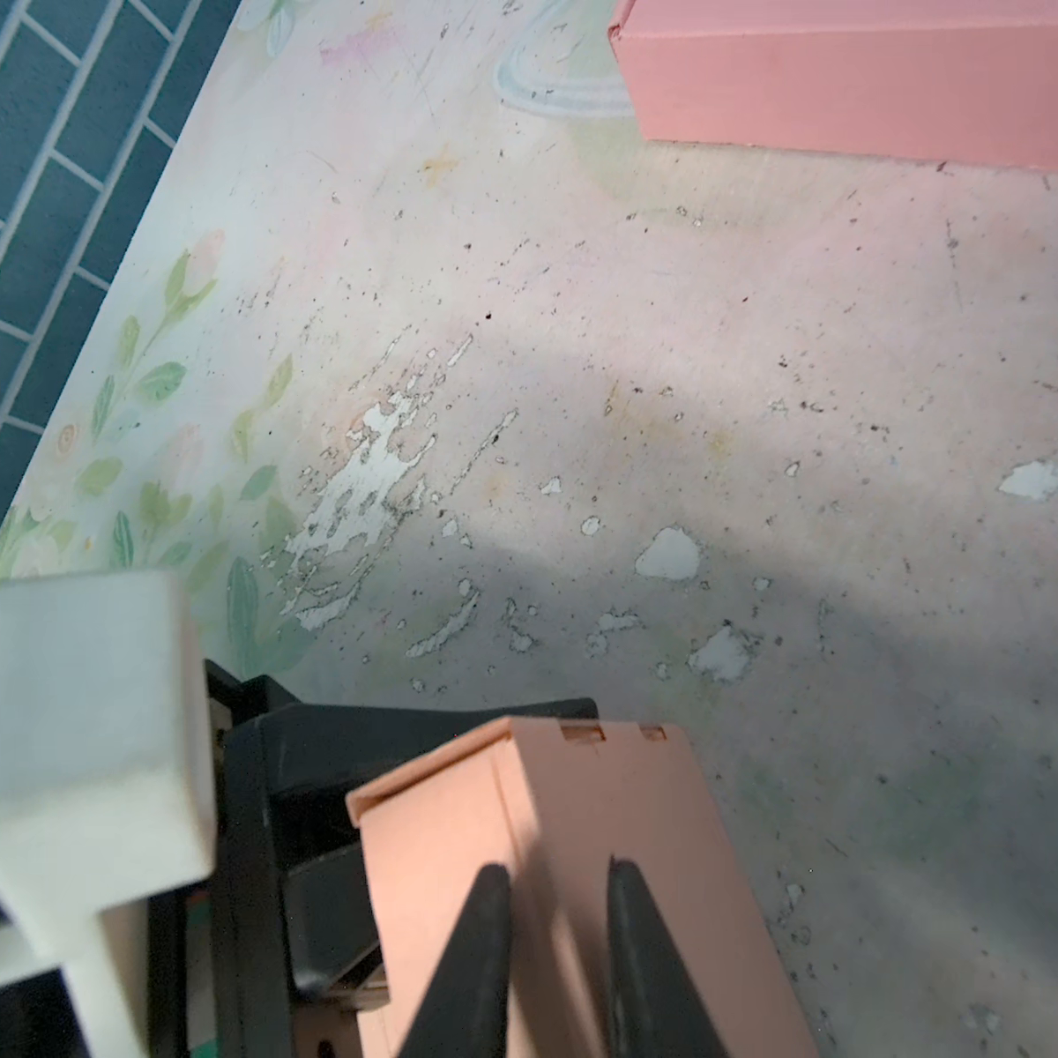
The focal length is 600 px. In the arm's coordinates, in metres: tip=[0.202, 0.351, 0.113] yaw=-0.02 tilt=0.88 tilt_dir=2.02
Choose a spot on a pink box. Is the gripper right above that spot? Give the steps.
Pink box: pixel (992, 82)
Where the gripper would land: (545, 895)
Offset right in the image ≈ 0.100 m
Offset up in the image ≈ 0.183 m
Image right, in the arm's axes = (cos(yaw), sin(yaw)) = (cos(-0.02), sin(-0.02)) = (1.000, -0.020)
Image up, in the arm's axes = (-sin(yaw), cos(yaw)) = (0.020, 1.000)
Move = offset right · image right + offset up · image up = 0.100 · (1.000, -0.020) + 0.183 · (0.020, 1.000) = (0.104, 0.181) m
Target = tip + move = (0.202, 0.351) + (0.104, 0.181) = (0.306, 0.532) m
Length of the move = √(0.104² + 0.181²) = 0.209 m
Lined up (within 0.02 m)? 0.209 ≥ 0.02, so no
